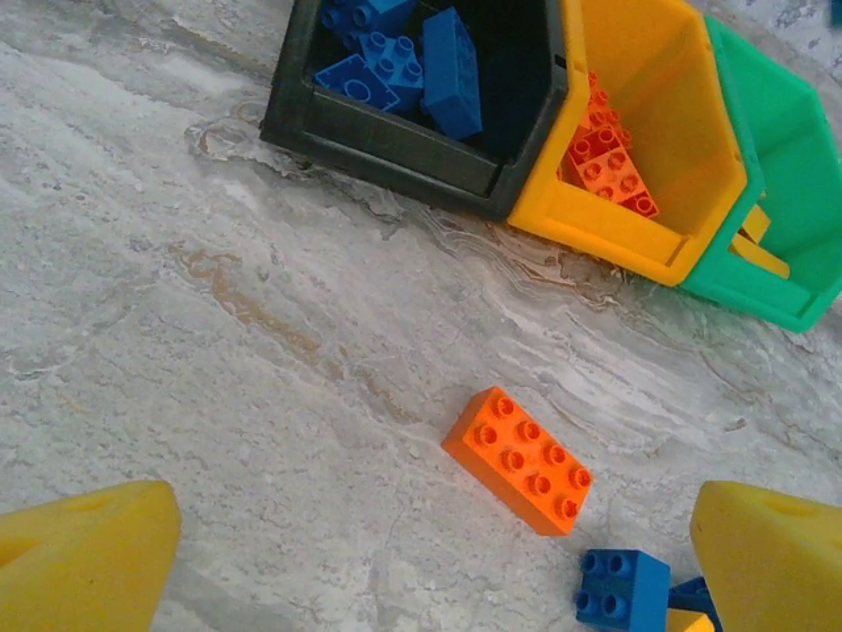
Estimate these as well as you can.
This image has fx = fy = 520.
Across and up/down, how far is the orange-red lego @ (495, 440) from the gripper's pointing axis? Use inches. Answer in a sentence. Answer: To center the orange-red lego @ (495, 440) on the tool axis, the gripper moves 1.0 inches to the right and 2.6 inches down.
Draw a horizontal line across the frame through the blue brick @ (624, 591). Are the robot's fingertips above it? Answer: Yep.
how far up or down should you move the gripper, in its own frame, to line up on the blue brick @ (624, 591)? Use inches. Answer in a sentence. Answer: The up/down move of the end effector in its own frame that lines it up with the blue brick @ (624, 591) is 4.8 inches down.
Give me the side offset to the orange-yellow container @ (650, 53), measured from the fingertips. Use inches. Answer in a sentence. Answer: The side-to-side move that centers the gripper on the orange-yellow container @ (650, 53) is 5.8 inches to the right.
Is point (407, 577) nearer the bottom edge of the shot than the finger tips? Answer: Yep.
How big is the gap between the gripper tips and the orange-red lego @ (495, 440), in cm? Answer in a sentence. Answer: The orange-red lego @ (495, 440) is located 12.4 centimetres from the end effector's fingertips.
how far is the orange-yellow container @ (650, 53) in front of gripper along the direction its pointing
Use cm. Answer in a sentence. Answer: Along the gripper's pointing direction, the orange-yellow container @ (650, 53) lies ahead of the fingertips by 32.4 centimetres.
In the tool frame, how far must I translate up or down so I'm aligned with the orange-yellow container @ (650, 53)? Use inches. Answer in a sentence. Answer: For the arm to point straight at the orange-yellow container @ (650, 53), its up/down shift in the end effector's frame is 3.3 inches up.
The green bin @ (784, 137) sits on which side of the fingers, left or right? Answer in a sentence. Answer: The green bin @ (784, 137) is positioned to the gripper's right.
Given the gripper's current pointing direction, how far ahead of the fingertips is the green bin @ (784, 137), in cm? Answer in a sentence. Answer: The gripper's remaining advance to be level with the green bin @ (784, 137) is 33.5 centimetres.
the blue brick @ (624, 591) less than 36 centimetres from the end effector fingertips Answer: Yep.
